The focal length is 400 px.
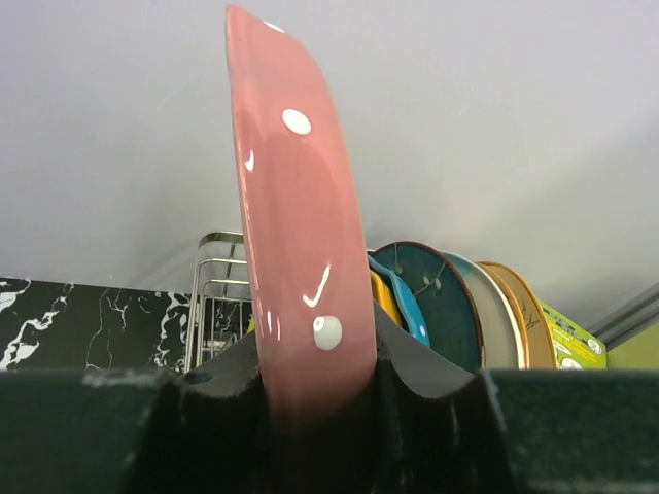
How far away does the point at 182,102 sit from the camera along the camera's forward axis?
28.7 cm

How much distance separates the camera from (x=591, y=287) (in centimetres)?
57.5

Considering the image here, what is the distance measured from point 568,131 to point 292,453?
14.91 inches

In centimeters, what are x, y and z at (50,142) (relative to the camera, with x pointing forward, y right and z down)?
(29.7, -21.1, -8.1)

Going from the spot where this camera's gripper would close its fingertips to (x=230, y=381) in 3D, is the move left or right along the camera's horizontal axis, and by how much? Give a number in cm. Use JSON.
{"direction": "left", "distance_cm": 1.7}

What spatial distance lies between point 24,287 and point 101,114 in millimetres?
228

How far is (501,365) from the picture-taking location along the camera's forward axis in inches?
11.18

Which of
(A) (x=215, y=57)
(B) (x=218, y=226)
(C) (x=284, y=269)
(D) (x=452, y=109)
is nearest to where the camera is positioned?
(C) (x=284, y=269)

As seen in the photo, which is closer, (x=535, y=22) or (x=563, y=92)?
(x=535, y=22)

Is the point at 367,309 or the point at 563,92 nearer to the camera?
the point at 367,309

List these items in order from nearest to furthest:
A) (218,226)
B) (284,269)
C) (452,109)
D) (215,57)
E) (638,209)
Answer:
(284,269)
(215,57)
(452,109)
(218,226)
(638,209)

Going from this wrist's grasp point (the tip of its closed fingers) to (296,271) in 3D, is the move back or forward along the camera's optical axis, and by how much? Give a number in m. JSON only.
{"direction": "back", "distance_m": 0.068}

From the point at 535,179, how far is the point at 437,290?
0.17 metres

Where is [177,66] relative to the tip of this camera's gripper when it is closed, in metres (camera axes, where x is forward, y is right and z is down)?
(0.118, -0.102, -0.143)

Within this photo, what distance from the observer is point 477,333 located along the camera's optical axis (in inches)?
10.60

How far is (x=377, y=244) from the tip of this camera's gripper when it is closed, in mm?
294

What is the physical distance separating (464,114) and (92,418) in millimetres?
342

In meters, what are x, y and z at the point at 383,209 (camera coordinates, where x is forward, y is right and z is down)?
(0.398, 0.049, -0.041)

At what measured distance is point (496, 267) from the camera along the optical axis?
0.36m

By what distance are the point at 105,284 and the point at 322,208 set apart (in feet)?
1.38

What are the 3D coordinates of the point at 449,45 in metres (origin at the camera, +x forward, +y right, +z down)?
(0.281, 0.081, -0.144)

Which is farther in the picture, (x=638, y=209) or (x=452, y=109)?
(x=638, y=209)

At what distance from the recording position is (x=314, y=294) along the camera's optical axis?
0.08m

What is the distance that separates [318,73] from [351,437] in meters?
0.09

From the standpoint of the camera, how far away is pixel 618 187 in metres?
0.42

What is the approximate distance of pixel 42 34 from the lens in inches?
9.54

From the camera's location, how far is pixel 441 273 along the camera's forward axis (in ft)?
1.04
